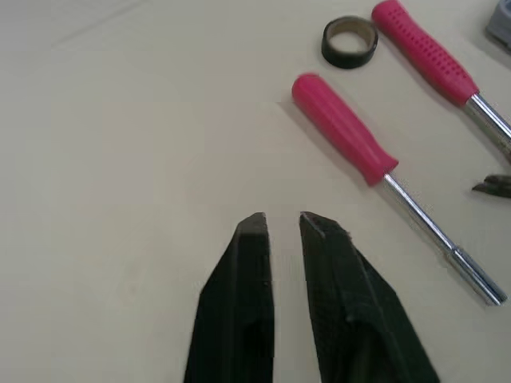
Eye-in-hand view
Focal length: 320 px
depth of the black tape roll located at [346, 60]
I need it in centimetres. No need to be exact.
23 cm
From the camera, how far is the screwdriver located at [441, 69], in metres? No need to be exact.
0.21 m
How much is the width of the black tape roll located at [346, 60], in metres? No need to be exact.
0.04 m
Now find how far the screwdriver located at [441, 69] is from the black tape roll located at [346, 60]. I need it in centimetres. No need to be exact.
6 cm
